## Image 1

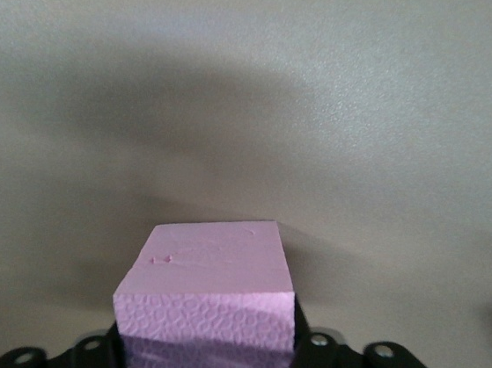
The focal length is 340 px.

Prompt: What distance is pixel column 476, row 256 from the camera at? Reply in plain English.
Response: 172 millimetres, roughly.

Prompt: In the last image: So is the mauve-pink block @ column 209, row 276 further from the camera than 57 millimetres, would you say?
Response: yes

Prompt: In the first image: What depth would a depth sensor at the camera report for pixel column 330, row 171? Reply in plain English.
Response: 162 millimetres, roughly.

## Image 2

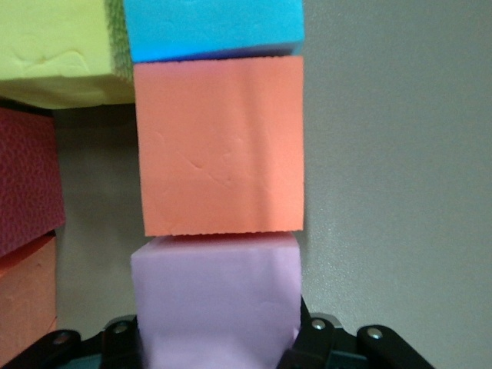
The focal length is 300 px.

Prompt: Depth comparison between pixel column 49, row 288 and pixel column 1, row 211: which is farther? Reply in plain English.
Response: Pixel column 49, row 288 is further.

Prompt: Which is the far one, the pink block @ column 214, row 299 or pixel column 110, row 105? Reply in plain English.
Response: Pixel column 110, row 105.

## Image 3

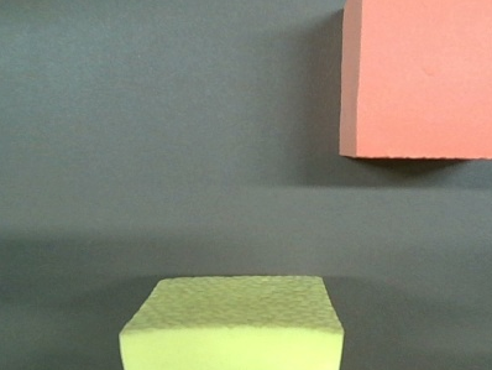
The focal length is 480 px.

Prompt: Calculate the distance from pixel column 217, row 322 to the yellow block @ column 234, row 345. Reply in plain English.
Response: Best guess: 8 millimetres.

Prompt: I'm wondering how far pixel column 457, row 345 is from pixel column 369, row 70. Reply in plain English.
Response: 134 millimetres or so.

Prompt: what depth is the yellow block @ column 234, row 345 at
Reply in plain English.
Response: Somewhere near 117 millimetres.

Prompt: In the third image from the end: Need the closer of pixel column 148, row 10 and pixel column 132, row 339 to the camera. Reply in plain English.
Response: Pixel column 132, row 339, I think.

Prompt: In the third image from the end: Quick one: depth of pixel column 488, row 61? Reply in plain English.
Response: About 149 millimetres from the camera.

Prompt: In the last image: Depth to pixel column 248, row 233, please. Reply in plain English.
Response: About 212 millimetres from the camera.

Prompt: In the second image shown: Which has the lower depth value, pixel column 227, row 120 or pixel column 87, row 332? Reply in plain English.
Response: It's pixel column 227, row 120.

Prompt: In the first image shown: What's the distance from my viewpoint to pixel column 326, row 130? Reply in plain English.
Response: 157 millimetres or so.

